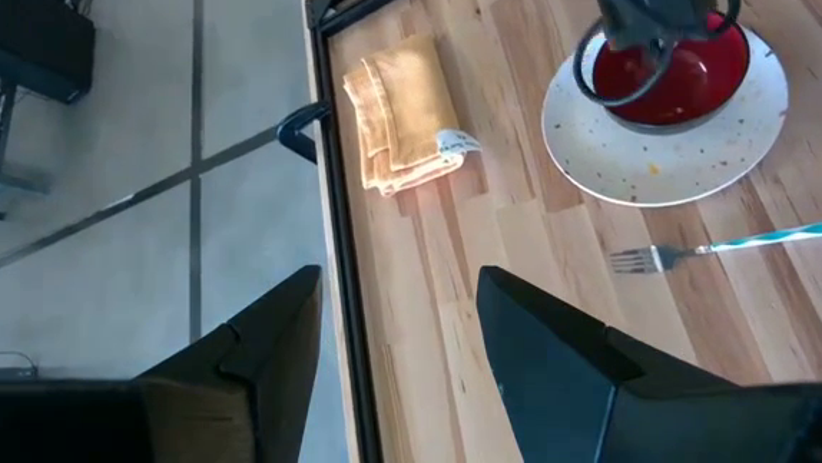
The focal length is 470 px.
Operator: How far does the speckled plate at pixel 708,162 lie from the point of view of this shot?
1: 24 inches
2: 8 inches
3: 17 inches
4: 12 inches
Robot: 3
Operator: How far does the fork at pixel 708,251 lie from the point of view of this shot?
1: 120 inches
2: 61 inches
3: 16 inches
4: 31 inches
Robot: 3
Operator: Say whether the arm needs to shift left or right to align with the speckled plate at pixel 708,162.
1: left
2: right
Robot: 2
